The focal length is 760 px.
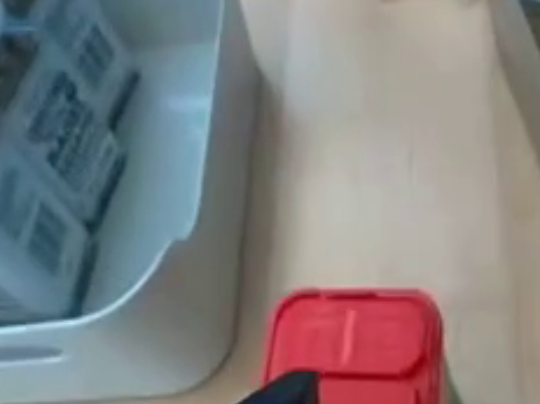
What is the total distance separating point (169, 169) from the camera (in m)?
0.358

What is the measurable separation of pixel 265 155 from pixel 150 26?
0.092m

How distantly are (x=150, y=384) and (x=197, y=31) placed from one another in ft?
0.606

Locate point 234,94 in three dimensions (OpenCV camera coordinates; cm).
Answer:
(-1.2, -4.3, 32.0)

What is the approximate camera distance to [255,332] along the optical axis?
0.302 meters

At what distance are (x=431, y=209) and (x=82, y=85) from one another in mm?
153

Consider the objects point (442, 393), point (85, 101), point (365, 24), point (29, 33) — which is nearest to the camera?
point (442, 393)

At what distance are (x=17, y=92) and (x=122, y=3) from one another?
0.106 m

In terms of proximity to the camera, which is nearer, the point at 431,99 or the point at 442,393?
the point at 442,393

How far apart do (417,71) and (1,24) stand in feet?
0.566

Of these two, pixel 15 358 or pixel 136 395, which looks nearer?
pixel 15 358

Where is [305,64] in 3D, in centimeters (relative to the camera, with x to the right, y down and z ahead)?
(1.9, -6.5, 37.3)

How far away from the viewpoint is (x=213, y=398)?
292 millimetres

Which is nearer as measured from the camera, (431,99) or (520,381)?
(520,381)

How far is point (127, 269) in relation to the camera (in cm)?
33.4

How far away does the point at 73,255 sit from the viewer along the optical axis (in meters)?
0.315

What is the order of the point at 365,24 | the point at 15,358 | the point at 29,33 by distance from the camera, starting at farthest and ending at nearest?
the point at 365,24 → the point at 29,33 → the point at 15,358

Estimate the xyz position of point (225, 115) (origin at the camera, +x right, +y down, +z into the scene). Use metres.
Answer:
(-0.015, -0.033, 0.304)

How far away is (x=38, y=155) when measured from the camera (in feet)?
0.979

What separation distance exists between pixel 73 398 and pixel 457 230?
16.2cm

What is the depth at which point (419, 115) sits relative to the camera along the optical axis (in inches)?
13.30

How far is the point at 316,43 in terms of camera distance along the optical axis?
0.379 meters

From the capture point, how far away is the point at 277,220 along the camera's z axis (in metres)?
0.328
